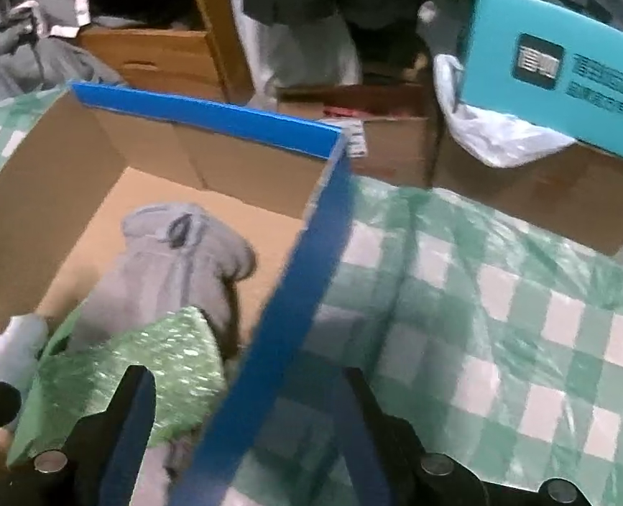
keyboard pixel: No keyboard in this image.
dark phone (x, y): Not in this picture.
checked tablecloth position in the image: 584,379
